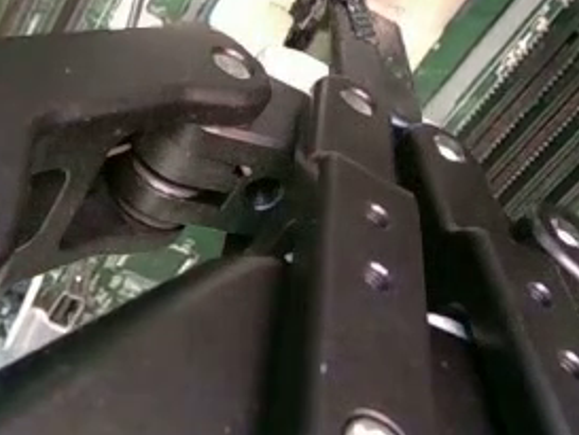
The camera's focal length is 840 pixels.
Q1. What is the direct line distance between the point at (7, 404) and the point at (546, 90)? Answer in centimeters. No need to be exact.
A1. 15

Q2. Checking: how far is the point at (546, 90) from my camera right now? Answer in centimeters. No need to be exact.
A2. 19

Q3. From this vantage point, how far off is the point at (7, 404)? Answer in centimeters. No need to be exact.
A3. 6

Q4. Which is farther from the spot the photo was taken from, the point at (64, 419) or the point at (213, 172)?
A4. point at (213, 172)

